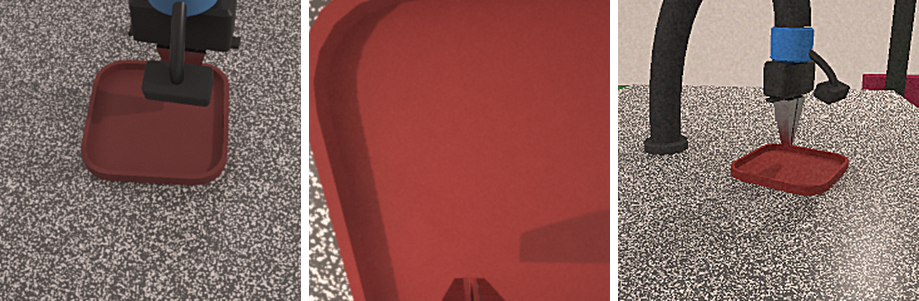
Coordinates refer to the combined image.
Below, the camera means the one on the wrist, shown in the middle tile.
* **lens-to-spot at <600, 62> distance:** 12.8 centimetres
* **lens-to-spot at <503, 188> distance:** 13.6 centimetres
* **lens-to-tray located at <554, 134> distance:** 13.2 centimetres
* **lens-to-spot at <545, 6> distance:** 12.3 centimetres
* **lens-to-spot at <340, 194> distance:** 12.2 centimetres
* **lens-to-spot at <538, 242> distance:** 14.2 centimetres
